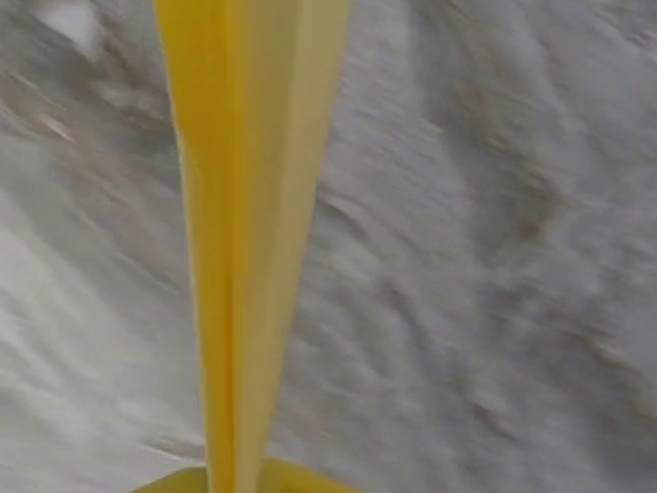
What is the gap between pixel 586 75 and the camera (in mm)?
352

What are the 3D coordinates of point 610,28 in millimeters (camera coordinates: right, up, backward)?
(126, 99, -361)

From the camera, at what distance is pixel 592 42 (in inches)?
13.99

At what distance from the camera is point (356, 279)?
293 millimetres

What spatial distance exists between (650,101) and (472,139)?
10.1cm

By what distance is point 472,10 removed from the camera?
32.7 centimetres

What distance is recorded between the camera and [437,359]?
12.07 inches

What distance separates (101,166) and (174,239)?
3.5 cm

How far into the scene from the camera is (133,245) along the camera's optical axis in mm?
255

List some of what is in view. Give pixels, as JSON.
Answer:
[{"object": "paper plane", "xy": [251, 133]}]

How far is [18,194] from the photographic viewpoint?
9.38 inches

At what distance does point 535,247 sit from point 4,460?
22.1cm

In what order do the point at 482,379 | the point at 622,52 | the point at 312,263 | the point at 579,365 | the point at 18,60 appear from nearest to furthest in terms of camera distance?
the point at 18,60 → the point at 312,263 → the point at 482,379 → the point at 579,365 → the point at 622,52

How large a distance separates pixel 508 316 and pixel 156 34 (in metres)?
0.177

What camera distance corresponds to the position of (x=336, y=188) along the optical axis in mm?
292

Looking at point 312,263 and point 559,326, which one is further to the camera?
point 559,326

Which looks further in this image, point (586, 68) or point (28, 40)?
point (586, 68)

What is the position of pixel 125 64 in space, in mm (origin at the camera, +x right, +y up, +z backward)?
(-70, 63, -257)
